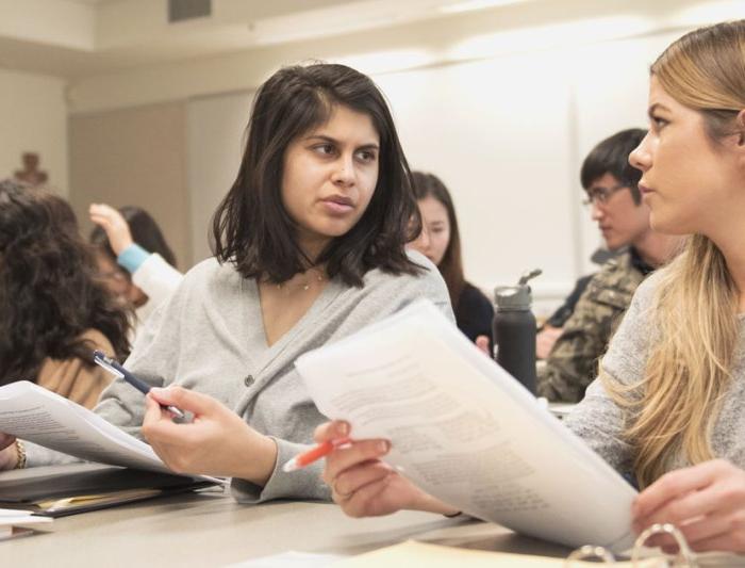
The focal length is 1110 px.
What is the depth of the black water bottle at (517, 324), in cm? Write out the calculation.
Edges: (537, 269), (532, 394)
True size ≈ 24.8 cm
Size in pixels = √((537 - 532)² + (394 - 269)²) = 125 px
Distance from the camera = focal length × true size / size in pixels = 1110 × 24.8 / 125 = 220.2 cm
